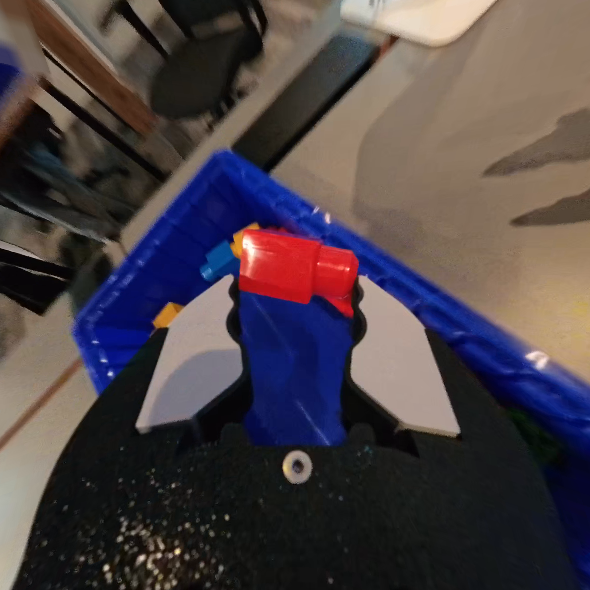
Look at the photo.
Could you estimate how much farther pixel column 91, row 174 is from the camera than pixel column 198, row 222?
Options: 125 inches | 66 inches

66 inches

Could you estimate how much farther pixel column 53, row 352 is from the camera than pixel column 397, row 517?
Options: 4 inches | 17 inches | 33 inches | 8 inches

17 inches

Find the real distance, not the image one, between pixel column 53, row 352 and pixel column 428, row 172.
Options: 42 inches | 27 inches | 17 inches | 66 inches

27 inches

Give an estimate of the distance between pixel column 91, row 174 and pixel column 198, row 222.
Options: 95 inches | 60 inches

95 inches

how far away is pixel column 428, row 172 from the camera in this shot
Options: 17 inches | 11 inches

11 inches

Tell me the distance from the viewpoint to pixel column 557, row 37.
Options: 11 inches | 43 inches | 17 inches | 27 inches

11 inches

What's the distance from my viewpoint to pixel column 564, row 136?
Options: 10 inches | 15 inches | 24 inches | 37 inches

10 inches

